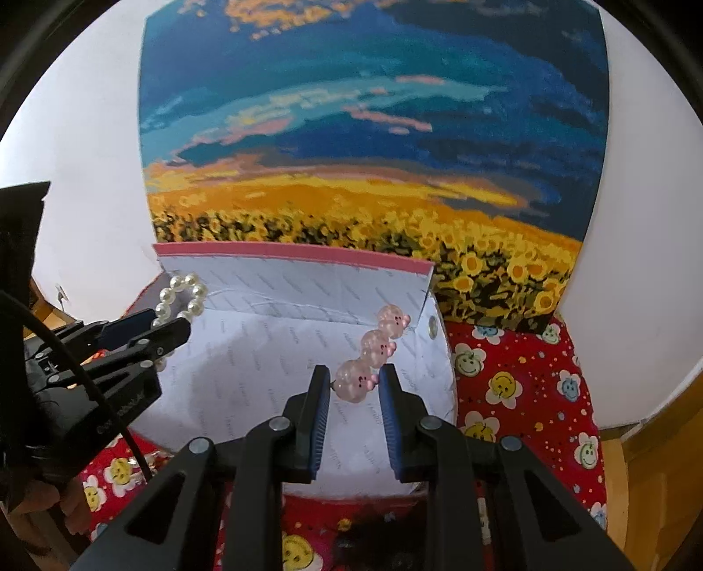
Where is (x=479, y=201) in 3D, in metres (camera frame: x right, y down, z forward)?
(0.105, -0.085, 0.194)

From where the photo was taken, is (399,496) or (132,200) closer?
(399,496)

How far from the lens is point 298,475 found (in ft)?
0.20

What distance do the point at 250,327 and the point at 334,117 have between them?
210 millimetres

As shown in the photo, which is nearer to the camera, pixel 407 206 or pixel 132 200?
pixel 407 206

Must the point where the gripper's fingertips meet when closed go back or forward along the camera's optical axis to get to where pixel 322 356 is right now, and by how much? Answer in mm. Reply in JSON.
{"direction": "forward", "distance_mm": 103}

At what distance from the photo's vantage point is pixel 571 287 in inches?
10.38

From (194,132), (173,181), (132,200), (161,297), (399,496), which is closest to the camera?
(399,496)

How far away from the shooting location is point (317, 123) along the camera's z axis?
0.18 m

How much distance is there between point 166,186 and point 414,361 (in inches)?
12.95

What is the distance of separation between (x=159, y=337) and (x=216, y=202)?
6.46 inches

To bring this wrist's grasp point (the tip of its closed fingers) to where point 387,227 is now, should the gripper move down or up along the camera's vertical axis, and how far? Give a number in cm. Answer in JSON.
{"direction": "up", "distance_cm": 10.3}

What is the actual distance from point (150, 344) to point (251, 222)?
0.540 feet

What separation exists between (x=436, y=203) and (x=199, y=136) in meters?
0.24

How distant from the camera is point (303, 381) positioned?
8.39 inches

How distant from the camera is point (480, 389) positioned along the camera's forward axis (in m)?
0.21

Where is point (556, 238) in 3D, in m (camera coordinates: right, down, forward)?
(0.190, -0.061, 0.192)

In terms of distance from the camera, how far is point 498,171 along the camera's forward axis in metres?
0.17

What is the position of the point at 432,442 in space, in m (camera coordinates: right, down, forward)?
(0.023, 0.040, 0.068)

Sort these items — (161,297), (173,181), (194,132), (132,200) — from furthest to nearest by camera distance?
1. (132,200)
2. (173,181)
3. (194,132)
4. (161,297)

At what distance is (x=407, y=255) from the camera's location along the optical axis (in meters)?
0.24

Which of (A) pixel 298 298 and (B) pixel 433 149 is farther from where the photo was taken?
(A) pixel 298 298

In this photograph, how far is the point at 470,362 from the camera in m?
0.23

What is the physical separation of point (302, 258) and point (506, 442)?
0.618 feet

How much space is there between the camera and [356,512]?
139 mm

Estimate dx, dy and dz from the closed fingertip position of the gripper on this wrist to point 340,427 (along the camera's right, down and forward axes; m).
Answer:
(-0.010, 0.054, 0.055)

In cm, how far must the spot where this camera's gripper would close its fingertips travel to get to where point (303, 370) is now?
10.4
